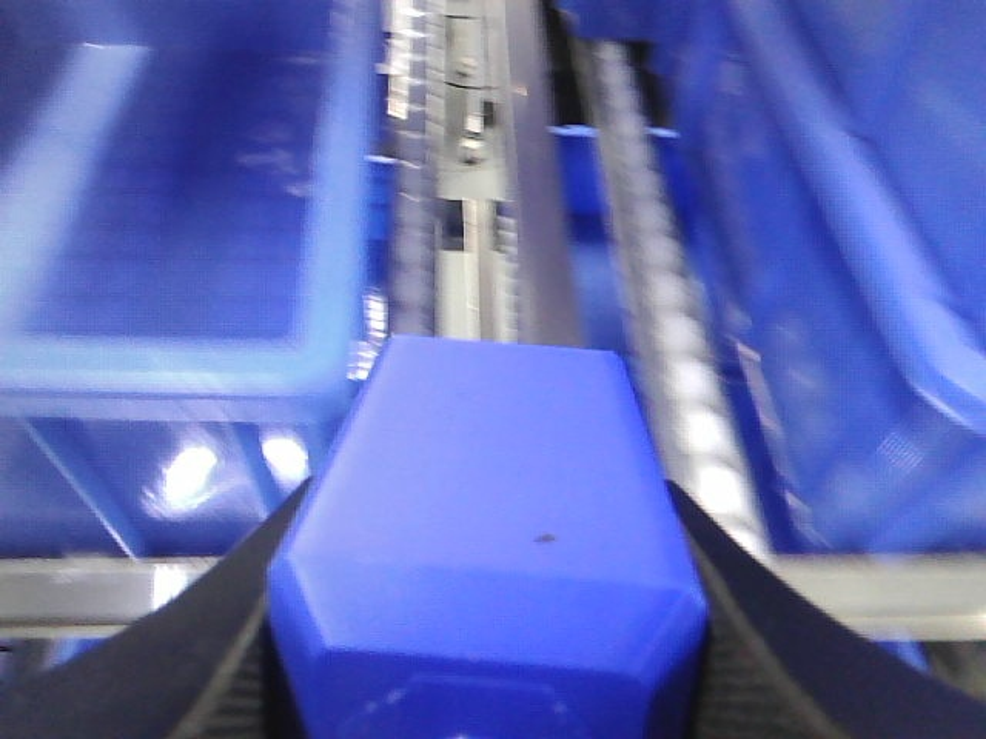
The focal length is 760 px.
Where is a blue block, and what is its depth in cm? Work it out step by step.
Location: (484, 576)
Edge pixels: (288, 538), (681, 538)
Apparent size = 681 − 288 = 393 px
Actual size ≈ 4.2 cm
Distance from the camera = focal length × actual size / apparent size = 760 × 4.2 / 393 = 8.1 cm
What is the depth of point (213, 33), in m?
0.626
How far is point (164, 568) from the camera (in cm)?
35.9
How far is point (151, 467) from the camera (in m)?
0.302
